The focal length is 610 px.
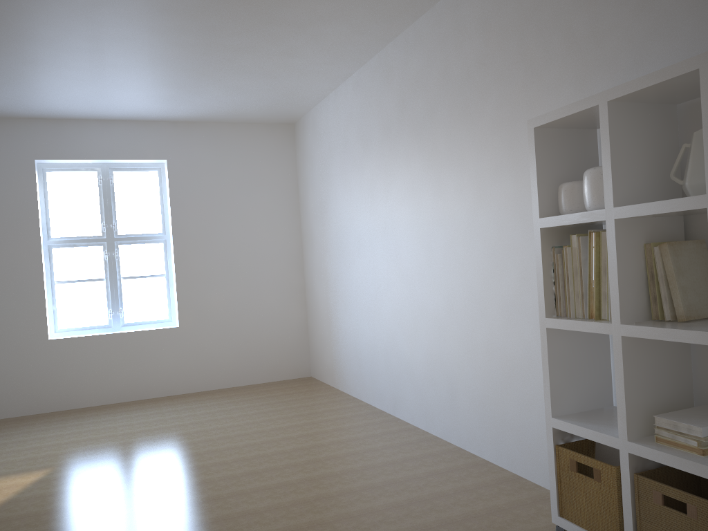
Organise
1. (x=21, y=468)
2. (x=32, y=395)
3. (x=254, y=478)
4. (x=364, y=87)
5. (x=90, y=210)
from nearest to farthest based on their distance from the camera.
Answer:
(x=254, y=478)
(x=21, y=468)
(x=364, y=87)
(x=32, y=395)
(x=90, y=210)

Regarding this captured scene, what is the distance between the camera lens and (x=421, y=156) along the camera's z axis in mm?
4114

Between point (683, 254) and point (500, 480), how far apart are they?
5.56ft

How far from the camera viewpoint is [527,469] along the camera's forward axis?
10.7 ft

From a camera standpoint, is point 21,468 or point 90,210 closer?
point 21,468

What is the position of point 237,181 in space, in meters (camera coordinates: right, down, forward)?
(-1.24, -0.99, 6.51)

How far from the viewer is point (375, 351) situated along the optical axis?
16.7 feet

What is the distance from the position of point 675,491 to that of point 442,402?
7.07 ft

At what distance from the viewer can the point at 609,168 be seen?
7.01ft

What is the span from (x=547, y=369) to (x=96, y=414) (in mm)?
4495

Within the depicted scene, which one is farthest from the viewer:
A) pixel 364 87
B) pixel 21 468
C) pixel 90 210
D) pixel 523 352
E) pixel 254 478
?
pixel 90 210

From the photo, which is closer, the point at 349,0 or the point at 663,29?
the point at 663,29

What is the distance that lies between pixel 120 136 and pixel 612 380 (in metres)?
5.19

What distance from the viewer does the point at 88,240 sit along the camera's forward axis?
616cm

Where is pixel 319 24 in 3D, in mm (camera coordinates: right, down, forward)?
(-228, -1636, 4001)

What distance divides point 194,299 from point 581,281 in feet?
15.4

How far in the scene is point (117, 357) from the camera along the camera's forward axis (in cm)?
605

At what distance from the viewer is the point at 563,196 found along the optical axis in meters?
2.45

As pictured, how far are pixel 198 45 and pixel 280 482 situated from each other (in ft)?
9.63

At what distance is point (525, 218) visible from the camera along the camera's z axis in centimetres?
314

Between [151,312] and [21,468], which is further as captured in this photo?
[151,312]

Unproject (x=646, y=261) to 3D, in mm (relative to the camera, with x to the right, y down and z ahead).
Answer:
(1038, -48, 2179)

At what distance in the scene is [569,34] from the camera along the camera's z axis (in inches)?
109
